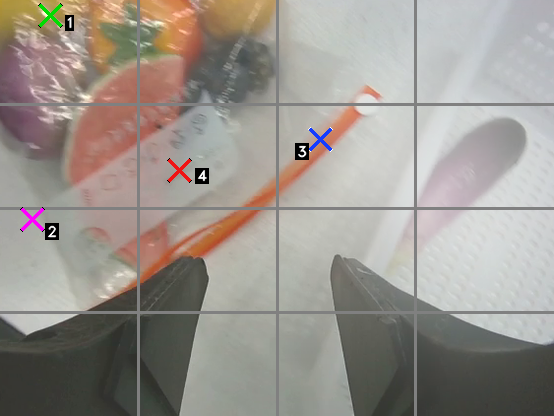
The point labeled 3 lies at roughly 32.6 cm from the camera.
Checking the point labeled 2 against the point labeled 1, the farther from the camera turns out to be the point labeled 2.
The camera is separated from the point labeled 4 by 27.1 cm.
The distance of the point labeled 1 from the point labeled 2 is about 14.2 cm.
